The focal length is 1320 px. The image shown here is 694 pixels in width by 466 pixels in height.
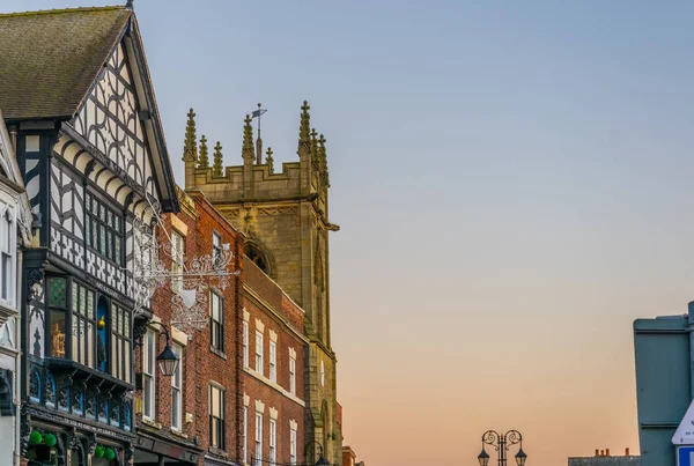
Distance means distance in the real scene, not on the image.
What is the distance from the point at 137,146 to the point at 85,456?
23.6 ft

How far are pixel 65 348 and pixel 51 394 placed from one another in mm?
868

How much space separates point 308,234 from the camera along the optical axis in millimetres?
63312

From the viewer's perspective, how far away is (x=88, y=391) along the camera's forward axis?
25.6 metres

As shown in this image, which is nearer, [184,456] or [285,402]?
[184,456]

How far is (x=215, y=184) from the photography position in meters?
64.9

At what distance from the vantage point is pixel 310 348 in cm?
5472

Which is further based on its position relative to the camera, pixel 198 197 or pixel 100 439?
pixel 198 197

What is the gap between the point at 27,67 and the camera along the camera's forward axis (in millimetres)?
26062

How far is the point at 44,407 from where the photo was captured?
23.4m

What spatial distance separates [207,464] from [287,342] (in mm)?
13906

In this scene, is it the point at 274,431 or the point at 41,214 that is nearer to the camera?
the point at 41,214

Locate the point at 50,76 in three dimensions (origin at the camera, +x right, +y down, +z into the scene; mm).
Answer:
(-5772, -3038, 25641)

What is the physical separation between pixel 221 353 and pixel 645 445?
1211 inches

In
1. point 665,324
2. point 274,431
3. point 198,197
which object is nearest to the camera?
point 665,324

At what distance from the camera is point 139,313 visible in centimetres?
2856

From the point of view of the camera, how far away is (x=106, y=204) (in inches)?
1072

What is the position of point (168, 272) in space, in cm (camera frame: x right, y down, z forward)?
(-420, 92, 3097)

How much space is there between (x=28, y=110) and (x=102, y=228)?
11.3 feet

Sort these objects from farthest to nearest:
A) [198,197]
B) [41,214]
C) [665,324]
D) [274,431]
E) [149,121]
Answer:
1. [274,431]
2. [198,197]
3. [149,121]
4. [41,214]
5. [665,324]

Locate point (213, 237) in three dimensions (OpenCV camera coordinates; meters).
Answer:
(-3.78, 0.13, 37.31)

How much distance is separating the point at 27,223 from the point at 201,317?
10596 millimetres

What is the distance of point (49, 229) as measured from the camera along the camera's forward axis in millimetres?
23859
